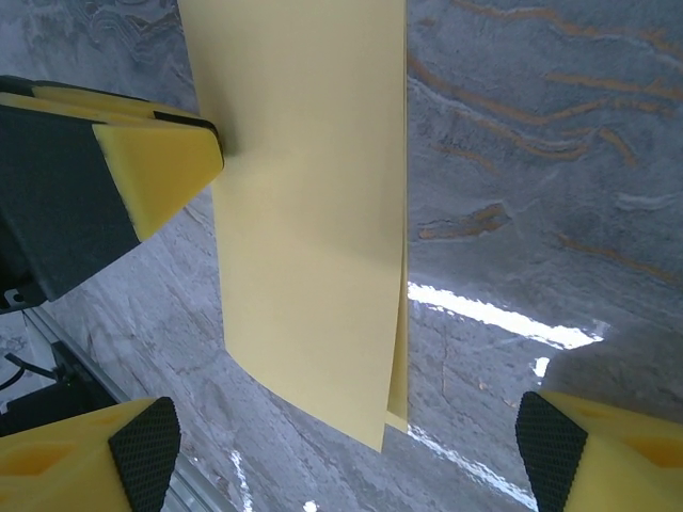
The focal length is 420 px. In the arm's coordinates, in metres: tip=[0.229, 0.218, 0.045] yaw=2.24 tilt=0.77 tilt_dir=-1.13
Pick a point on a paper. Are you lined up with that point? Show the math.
Paper: pixel (300, 79)
Spot straight below the gripper: (430, 356)
Gap right in the picture ≈ -0.046 m
Gap up in the picture ≈ 0.076 m
Picture right, in the arm's axes = (cos(yaw), sin(yaw)) = (cos(2.24), sin(2.24)) = (-0.620, 0.784)
Picture up, in the arm's axes = (-sin(yaw), cos(yaw)) = (-0.784, -0.620)
Move = gap right × picture right + gap up × picture up = -0.046 × (-0.620, 0.784) + 0.076 × (-0.784, -0.620) = (-0.031, -0.083) m
Goal = tip + move = (0.229, 0.218) + (-0.031, -0.083) = (0.198, 0.135) m
Length of the move = √((-0.031)² + (-0.083)²) = 0.089 m
Lined up (within 0.02 m)? 0.089 ≥ 0.02, so no
